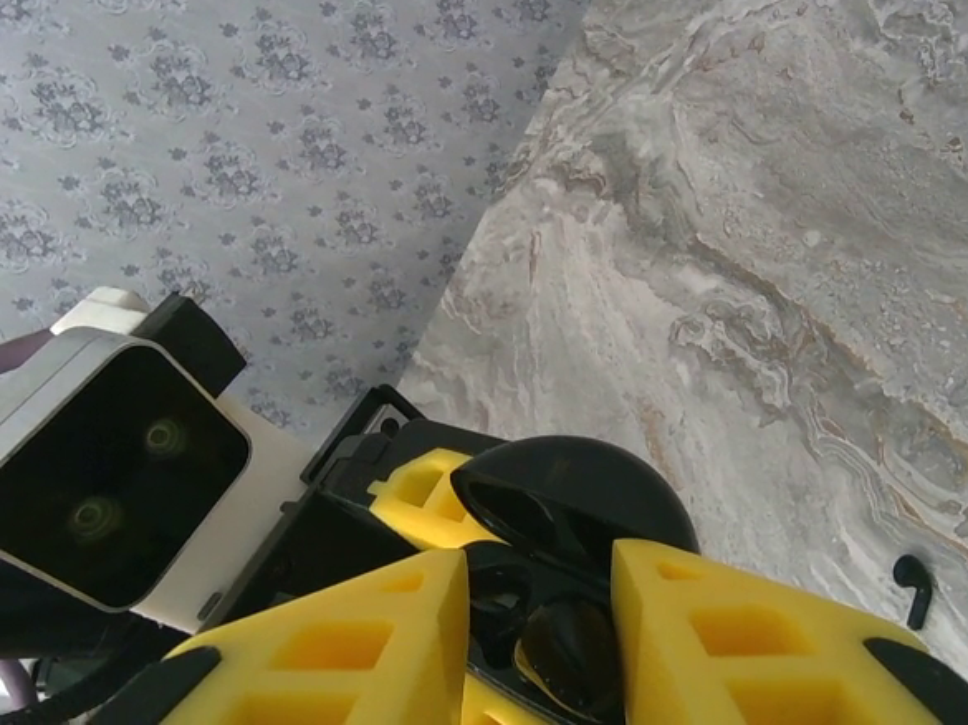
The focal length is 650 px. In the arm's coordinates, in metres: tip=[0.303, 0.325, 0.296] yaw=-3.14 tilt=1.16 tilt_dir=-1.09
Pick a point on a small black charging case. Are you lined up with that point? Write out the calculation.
Small black charging case: at (560, 497)
Spot straight below the gripper: (574, 577)
Gap right in the picture ≈ 0.003 m
Gap up in the picture ≈ 0.011 m
Picture right, in the arm's axes = (cos(yaw), sin(yaw)) = (cos(-3.14), sin(-3.14)) = (-1.000, -0.002)
Picture up, in the arm's axes = (-sin(yaw), cos(yaw)) = (0.002, -1.000)
Move = gap right · picture right + gap up · picture up = 0.003 · (-1.000, -0.002) + 0.011 · (0.002, -1.000) = (-0.003, -0.011) m
Goal = tip + move = (0.303, 0.325) + (-0.003, -0.011) = (0.300, 0.314) m
Distance to move = √((-0.003)² + (-0.011)²) = 0.011 m
Lined up (within 0.02 m)? 0.011 < 0.02, so yes
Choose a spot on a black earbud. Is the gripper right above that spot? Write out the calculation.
Black earbud: at (910, 571)
Spot straight below the gripper: (574, 577)
Gap right in the picture ≈ -0.038 m, after correcting for the viewing angle (in raw pixels, the point is right of the landing spot)
Gap up in the picture ≈ 0.028 m
Picture right, in the arm's axes = (cos(yaw), sin(yaw)) = (cos(-3.14), sin(-3.14)) = (-1.000, -0.002)
Picture up, in the arm's axes = (-sin(yaw), cos(yaw)) = (0.002, -1.000)
Move = gap right · picture right + gap up · picture up = -0.038 · (-1.000, -0.002) + 0.028 · (0.002, -1.000) = (0.038, -0.028) m
Goal = tip + move = (0.303, 0.325) + (0.038, -0.028) = (0.341, 0.297) m
Distance to move = √(0.038² + (-0.028)²) = 0.047 m
Lined up (within 0.02 m)? 0.047 ≥ 0.02, so no
